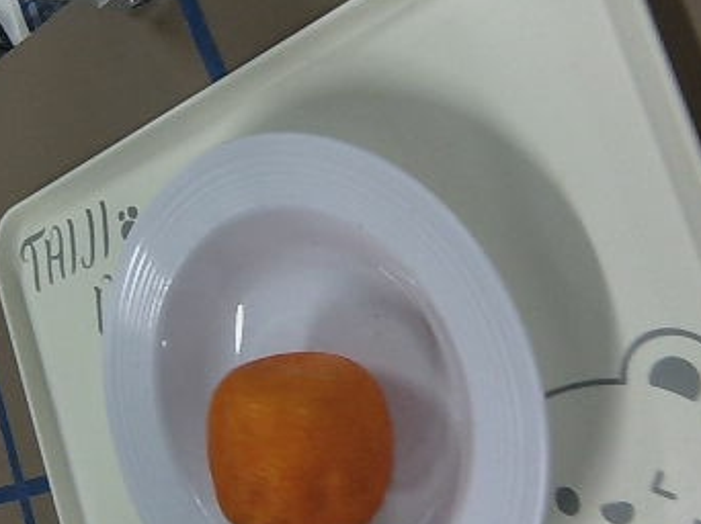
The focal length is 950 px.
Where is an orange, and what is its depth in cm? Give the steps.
Location: (300, 426)
Endpoints: (208, 451), (392, 451)
Apparent size = 392 - 208 = 184 px
Actual size ≈ 6.9 cm
Depth = focal length × actual size / apparent size = 950 × 6.9 / 184 = 35.6 cm
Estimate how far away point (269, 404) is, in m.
0.343
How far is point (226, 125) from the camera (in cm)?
43.3
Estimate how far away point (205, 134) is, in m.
0.442
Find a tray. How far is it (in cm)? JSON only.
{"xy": [501, 68], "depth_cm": 34.8}
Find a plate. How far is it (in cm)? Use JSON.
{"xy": [292, 240], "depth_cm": 41.3}
